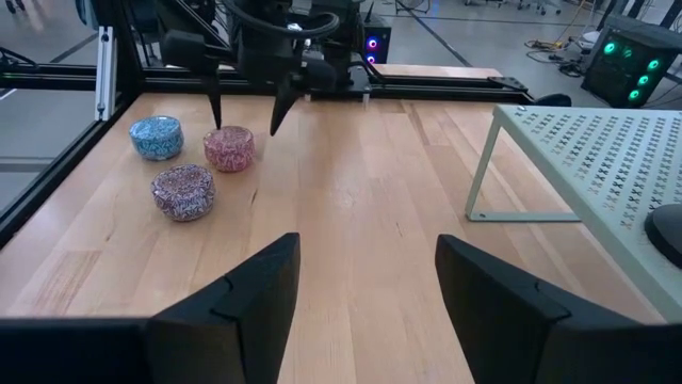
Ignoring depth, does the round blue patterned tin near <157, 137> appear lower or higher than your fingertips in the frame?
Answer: In the frame, the round blue patterned tin near <157, 137> appears higher than the fingertips.
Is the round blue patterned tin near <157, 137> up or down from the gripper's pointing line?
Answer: Shift down.
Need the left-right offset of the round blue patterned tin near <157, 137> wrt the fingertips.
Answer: 24.2 centimeters left, more or less.
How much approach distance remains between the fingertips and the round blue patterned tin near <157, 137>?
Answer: The round blue patterned tin near <157, 137>: 33.4 centimeters.
